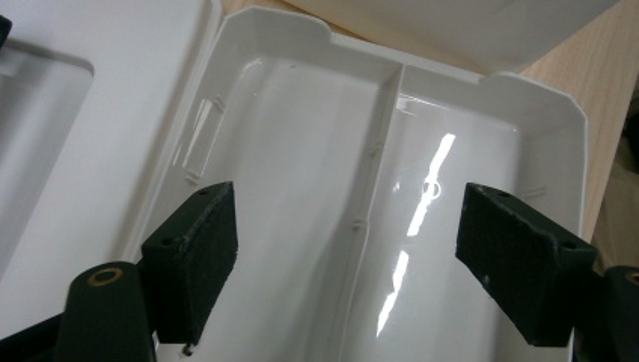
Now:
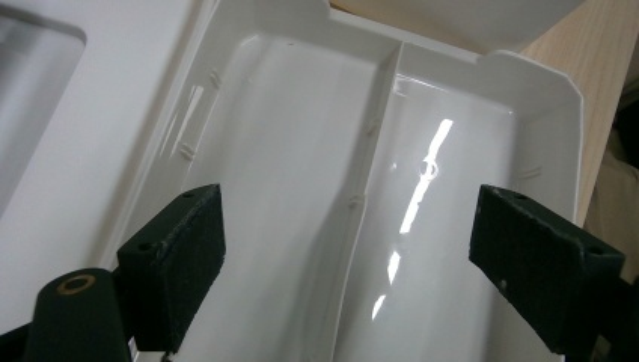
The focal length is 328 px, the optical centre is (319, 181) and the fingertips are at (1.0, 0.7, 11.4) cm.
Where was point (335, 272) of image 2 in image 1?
[340, 292]
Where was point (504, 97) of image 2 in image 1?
[507, 115]
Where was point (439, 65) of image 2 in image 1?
[441, 85]
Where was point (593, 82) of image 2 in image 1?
[597, 103]
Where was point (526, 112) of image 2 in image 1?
[531, 130]
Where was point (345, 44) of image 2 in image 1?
[347, 66]
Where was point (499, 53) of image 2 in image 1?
[501, 74]
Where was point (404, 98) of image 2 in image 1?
[408, 117]
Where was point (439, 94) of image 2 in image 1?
[442, 112]
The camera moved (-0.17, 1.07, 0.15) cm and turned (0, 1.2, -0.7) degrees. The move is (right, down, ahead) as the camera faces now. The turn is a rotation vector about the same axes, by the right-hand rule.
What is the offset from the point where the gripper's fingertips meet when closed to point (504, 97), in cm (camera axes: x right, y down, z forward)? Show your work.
Same point in image 1: (507, 115)
Lens distortion: small
Corrected for the turn = (507, 115) rotated by (0, -1.2, 0.7) degrees = (499, 118)
Disparity in y = 118 − 97 = 21 px
Pixels from centre = 118 − 181 = -63 px
Depth = (focal length × move down − pixels from centre × move ahead) / disparity = (328 × 1.07 − (-63) × 0.15) / 21 = (350.96 − (-9.45)) / 21 = 360.41 / 21 = 17.2 cm
Right of the camera = (x − centre x) × depth / focal length = (504 − 319) × 17.2 / 328 = 9.7 cm
Down from the camera = (y − centre y) × depth / focal length = (97 − 181) × 17.2 / 328 = -4.4 cm
Offset = (right, down, depth) − fingertips = (9.7, -4.4, 17.2) − (1.0, 0.7, 11.4) = (8.7, -5.1, 5.8) cm
If I closed now, would that point be between the fingertips? no
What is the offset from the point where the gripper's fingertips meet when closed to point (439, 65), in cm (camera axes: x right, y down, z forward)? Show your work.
Same point in image 1: (441, 85)
Lens distortion: small
Corrected for the turn = (441, 85) rotated by (0, -1.2, 0.7) degrees = (434, 87)
Disparity in y = 87 − 65 = 22 px
Pixels from centre = 87 − 181 = -94 px
Depth = (focal length × move down − pixels from centre × move ahead) / disparity = (328 × 1.07 − (-94) × 0.15) / 22 = (350.96 − (-14.1)) / 22 = 365.06 / 22 = 16.6 cm
Right of the camera = (x − centre x) × depth / focal length = (439 − 319) × 16.6 / 328 = 6.1 cm
Down from the camera = (y − centre y) × depth / focal length = (65 − 181) × 16.6 / 328 = -5.9 cm
Offset = (right, down, depth) − fingertips = (6.1, -5.9, 16.6) − (1.0, 0.7, 11.4) = (5.1, -6.6, 5.2) cm
If I closed now, would that point be between the fingertips? no
